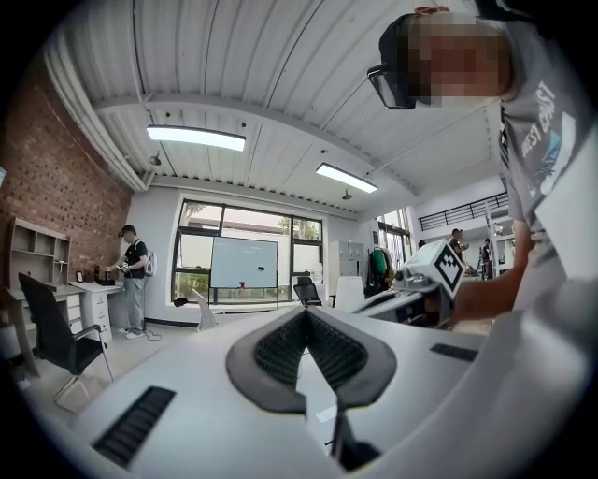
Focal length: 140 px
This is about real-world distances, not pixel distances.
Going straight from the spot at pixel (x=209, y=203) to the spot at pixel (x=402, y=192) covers 4.56 m.
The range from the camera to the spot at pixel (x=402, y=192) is 2.87 m.
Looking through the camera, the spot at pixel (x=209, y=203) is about 2.91 m away.
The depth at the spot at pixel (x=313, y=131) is 1.47 m.
